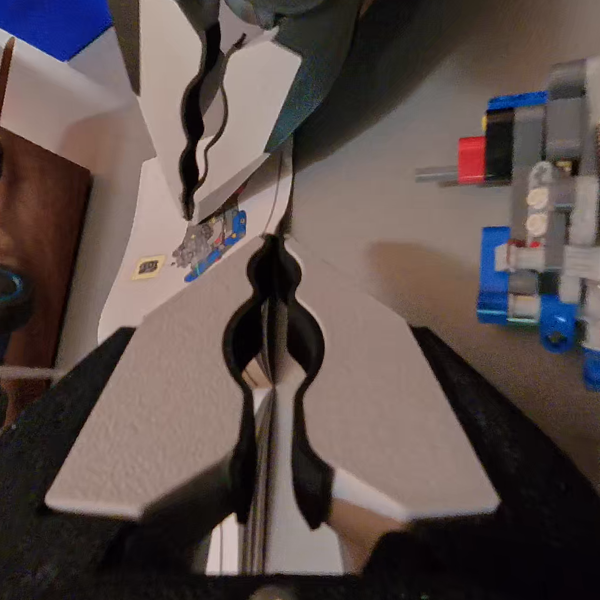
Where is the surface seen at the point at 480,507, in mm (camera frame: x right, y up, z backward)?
(24, -28, -67)

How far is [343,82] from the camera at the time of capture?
21.6cm

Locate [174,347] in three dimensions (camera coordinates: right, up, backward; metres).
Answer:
(-0.025, -0.009, -0.091)

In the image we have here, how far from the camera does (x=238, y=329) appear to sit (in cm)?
9.8

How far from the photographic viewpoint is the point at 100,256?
11.11 inches

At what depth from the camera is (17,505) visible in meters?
0.06

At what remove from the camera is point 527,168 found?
0.494 feet

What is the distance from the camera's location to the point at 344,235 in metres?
0.20

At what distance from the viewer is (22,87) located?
1.286 feet

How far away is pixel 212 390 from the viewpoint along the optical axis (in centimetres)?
8.2

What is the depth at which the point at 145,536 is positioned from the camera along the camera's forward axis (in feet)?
0.20

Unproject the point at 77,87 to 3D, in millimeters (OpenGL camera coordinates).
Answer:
(-168, 160, -343)

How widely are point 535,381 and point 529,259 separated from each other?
0.05m
